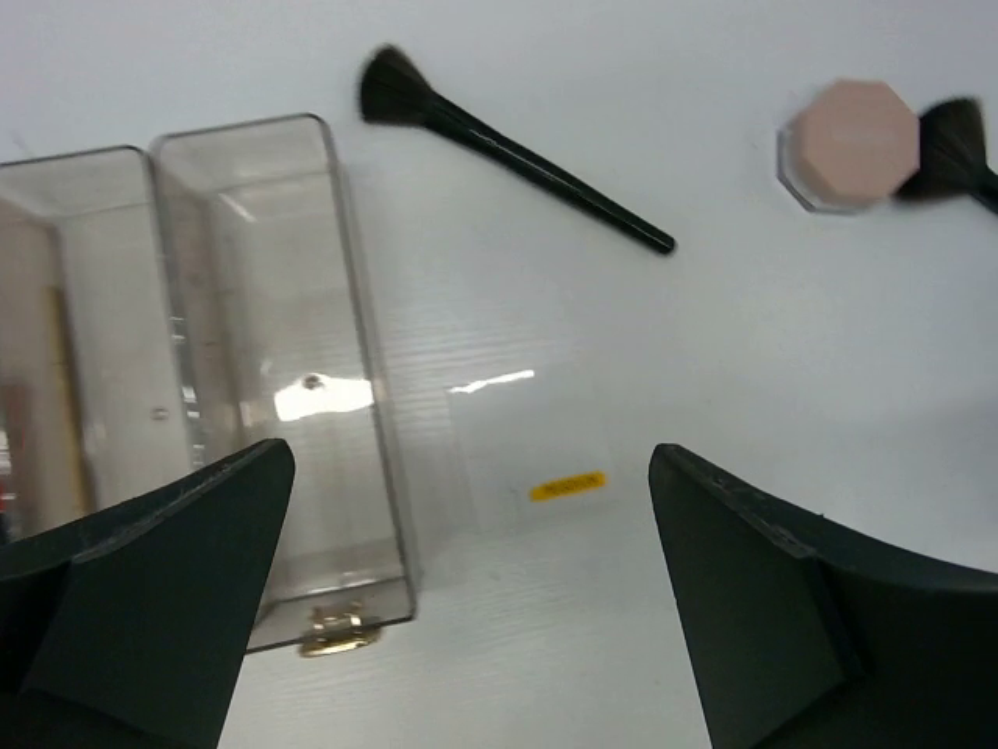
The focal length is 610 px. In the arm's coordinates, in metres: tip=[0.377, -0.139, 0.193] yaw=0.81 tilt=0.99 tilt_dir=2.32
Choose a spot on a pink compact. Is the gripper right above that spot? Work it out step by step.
Pink compact: pixel (852, 145)
Spot straight below the gripper: (454, 450)
Gap right in the image ≈ 0.203 m
Gap up in the image ≈ 0.158 m
Image right, in the arm's axes = (cos(yaw), sin(yaw)) = (cos(0.81), sin(0.81)) = (0.689, 0.724)
Image up, in the arm's axes = (-sin(yaw), cos(yaw)) = (-0.724, 0.689)
Move = gap right · image right + gap up · image up = 0.203 · (0.689, 0.724) + 0.158 · (-0.724, 0.689) = (0.025, 0.256) m
Goal = tip + move = (0.377, -0.139) + (0.025, 0.256) = (0.402, 0.117) m
Distance to move = √(0.025² + 0.256²) = 0.257 m
Lined up (within 0.02 m)? 0.257 ≥ 0.02, so no
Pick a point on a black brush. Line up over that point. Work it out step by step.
Black brush: pixel (515, 149)
Spot straight below the gripper: (454, 450)
Gap right in the image ≈ 0.029 m
Gap up in the image ≈ 0.158 m
Image right, in the arm's axes = (cos(yaw), sin(yaw)) = (cos(0.81), sin(0.81)) = (0.689, 0.724)
Image up, in the arm's axes = (-sin(yaw), cos(yaw)) = (-0.724, 0.689)
Move = gap right · image right + gap up · image up = 0.029 · (0.689, 0.724) + 0.158 · (-0.724, 0.689) = (-0.094, 0.130) m
Goal = tip + move = (0.377, -0.139) + (-0.094, 0.130) = (0.283, -0.009) m
Distance to move = √((-0.094)² + 0.130²) = 0.160 m
Lined up before moving (within 0.02 m)? 0.160 ≥ 0.02, so no
